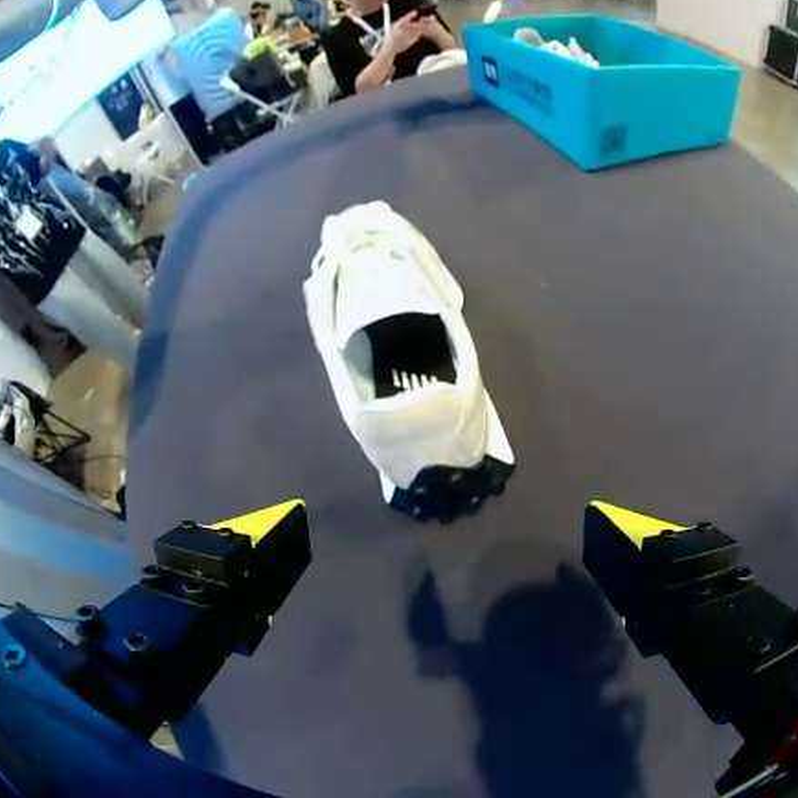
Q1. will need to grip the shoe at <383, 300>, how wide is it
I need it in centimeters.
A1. 8.5

